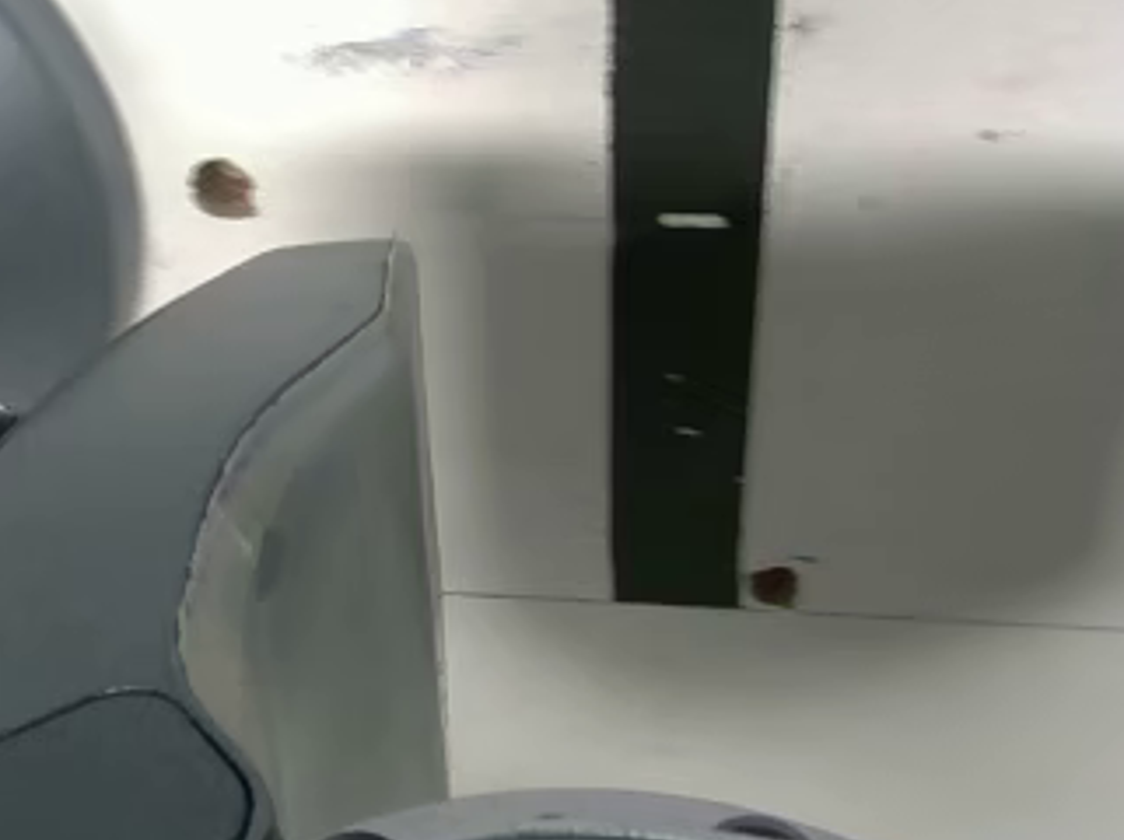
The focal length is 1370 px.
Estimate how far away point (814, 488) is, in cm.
19.9
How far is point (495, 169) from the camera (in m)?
0.18
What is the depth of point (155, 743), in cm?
7.2
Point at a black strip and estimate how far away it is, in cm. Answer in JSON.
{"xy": [698, 64], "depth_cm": 16.6}
